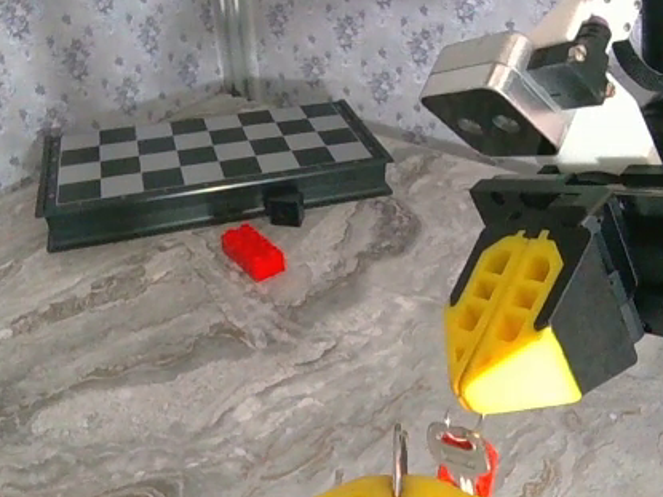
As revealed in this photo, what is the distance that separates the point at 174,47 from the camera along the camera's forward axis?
0.906m

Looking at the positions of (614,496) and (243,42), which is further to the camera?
(243,42)

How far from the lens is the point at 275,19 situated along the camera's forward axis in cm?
93.7

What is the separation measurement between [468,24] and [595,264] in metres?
0.639

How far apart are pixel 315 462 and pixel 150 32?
0.661m

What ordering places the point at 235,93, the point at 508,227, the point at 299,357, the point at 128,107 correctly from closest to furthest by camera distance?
1. the point at 508,227
2. the point at 299,357
3. the point at 128,107
4. the point at 235,93

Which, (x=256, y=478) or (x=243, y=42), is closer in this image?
(x=256, y=478)

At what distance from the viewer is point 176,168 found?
0.674 metres

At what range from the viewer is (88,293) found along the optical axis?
571 mm

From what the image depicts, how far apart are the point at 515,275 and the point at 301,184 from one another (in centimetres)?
46.1

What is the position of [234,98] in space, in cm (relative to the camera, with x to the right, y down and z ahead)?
(-14.7, -22.8, 98.2)

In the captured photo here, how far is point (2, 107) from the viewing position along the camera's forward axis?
0.724 meters

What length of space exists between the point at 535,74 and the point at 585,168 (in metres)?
0.054

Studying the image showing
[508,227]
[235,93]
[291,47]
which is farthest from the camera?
[235,93]

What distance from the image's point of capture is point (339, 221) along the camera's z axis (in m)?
0.657

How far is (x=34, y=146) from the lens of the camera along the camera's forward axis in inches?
30.25

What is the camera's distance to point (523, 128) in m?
0.204

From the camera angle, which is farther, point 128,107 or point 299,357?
point 128,107

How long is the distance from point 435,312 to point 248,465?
20.9 cm

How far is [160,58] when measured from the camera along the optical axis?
0.889 metres

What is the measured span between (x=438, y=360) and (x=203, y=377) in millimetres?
182

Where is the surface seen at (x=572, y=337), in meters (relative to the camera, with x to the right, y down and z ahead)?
(0.081, 0.030, 0.203)

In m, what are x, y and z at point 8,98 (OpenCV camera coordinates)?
(-0.355, -0.165, 0.728)
